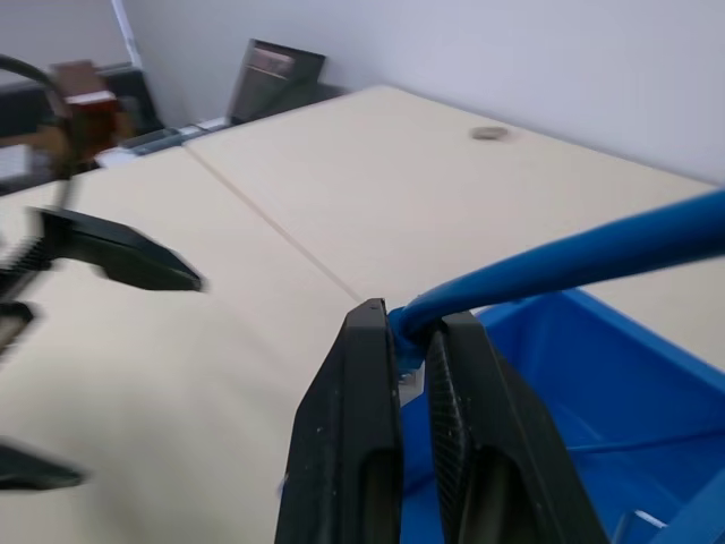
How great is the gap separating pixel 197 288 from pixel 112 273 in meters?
0.039

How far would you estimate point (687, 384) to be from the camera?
0.190 meters

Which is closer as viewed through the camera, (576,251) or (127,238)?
(576,251)

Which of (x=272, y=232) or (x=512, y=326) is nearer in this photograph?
(x=512, y=326)

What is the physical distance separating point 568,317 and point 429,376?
6.91 inches

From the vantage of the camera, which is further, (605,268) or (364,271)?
(364,271)

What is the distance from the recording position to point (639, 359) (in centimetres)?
20.4

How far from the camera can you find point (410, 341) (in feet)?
0.282

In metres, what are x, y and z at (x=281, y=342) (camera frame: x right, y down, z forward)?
(-0.057, 0.052, 0.336)

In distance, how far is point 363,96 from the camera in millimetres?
760

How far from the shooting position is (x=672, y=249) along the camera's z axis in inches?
2.03

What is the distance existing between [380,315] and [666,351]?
17.5 cm

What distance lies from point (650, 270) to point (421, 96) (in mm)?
806

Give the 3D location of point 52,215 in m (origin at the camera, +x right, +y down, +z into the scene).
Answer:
(-0.128, -0.024, 0.185)

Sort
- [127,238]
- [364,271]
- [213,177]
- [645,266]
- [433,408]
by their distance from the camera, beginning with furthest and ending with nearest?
[213,177], [364,271], [127,238], [433,408], [645,266]

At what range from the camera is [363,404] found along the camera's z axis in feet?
0.210

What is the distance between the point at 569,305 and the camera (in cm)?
22.4

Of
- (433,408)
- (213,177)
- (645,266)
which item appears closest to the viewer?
(645,266)

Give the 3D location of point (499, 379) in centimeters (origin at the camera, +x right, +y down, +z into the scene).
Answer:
(2.2, 1.7, 7.0)

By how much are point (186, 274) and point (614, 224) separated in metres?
0.156

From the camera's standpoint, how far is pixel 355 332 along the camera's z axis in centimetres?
7.8

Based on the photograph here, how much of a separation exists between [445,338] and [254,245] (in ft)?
1.289

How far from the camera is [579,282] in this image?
0.061 m
